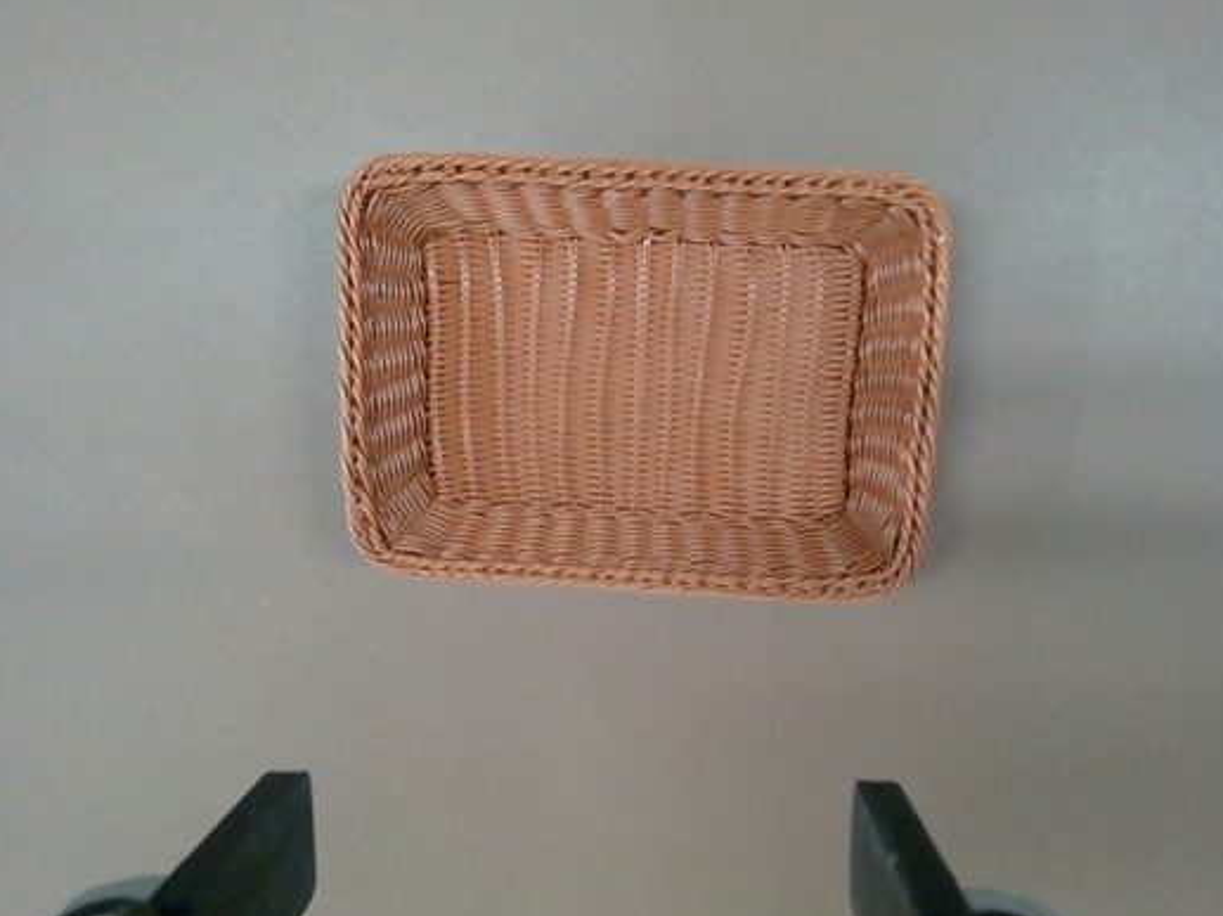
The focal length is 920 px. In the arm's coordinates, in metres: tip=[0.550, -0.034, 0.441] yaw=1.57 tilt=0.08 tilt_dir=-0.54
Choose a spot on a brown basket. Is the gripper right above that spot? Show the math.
Brown basket: at (625, 372)
Going straight down, the gripper lands at: (655, 471)
Offset right in the image ≈ -0.018 m
Offset up in the image ≈ 0.065 m
Image right, in the arm's axes = (cos(yaw), sin(yaw)) = (cos(1.57), sin(1.57)) = (0.001, 1.000)
Image up, in the arm's axes = (-sin(yaw), cos(yaw)) = (-1.000, 0.001)
Move = offset right × image right + offset up × image up = -0.018 × (0.001, 1.000) + 0.065 × (-1.000, 0.001) = (-0.065, -0.018) m
New position = tip + move = (0.550, -0.034) + (-0.065, -0.018) = (0.485, -0.052) m
Length of the move = √((-0.065)² + (-0.018)²) = 0.067 m
Lined up (within 0.02 m)? 0.067 ≥ 0.02, so no
